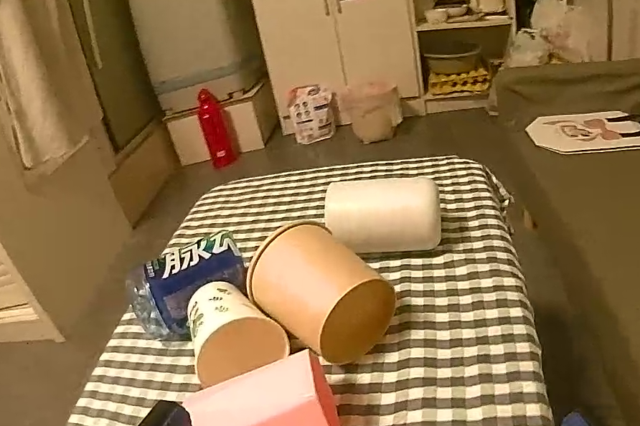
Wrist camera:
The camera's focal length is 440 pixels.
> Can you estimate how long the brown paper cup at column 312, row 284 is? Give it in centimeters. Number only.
11.5
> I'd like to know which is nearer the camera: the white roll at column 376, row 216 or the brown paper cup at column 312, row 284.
brown paper cup
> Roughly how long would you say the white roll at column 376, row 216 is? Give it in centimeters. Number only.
10.4
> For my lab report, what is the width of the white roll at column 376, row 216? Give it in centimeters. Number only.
6.8
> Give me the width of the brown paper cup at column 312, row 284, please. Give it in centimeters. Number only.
7.2
